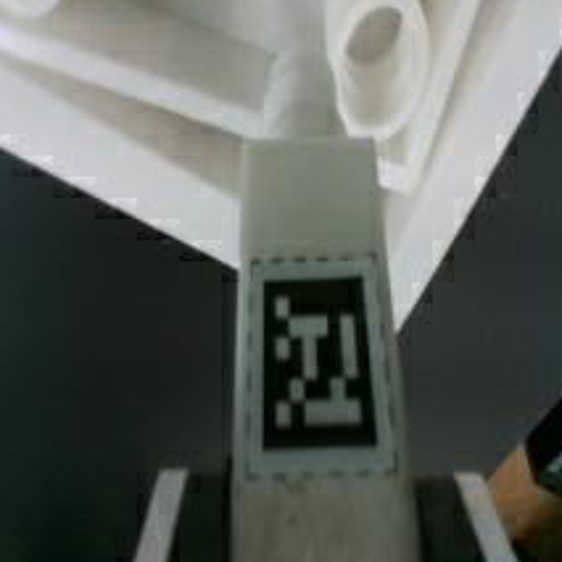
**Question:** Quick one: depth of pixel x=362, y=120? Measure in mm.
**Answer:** Roughly 159 mm.

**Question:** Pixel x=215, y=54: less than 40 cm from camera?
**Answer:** Yes.

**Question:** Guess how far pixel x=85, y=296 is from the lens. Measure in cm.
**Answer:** Roughly 22.3 cm.

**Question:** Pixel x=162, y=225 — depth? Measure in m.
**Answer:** Roughly 0.165 m.

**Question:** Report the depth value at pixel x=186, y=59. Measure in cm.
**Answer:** Roughly 15.2 cm.

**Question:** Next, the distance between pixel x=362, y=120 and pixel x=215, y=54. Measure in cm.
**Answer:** Roughly 5.8 cm.

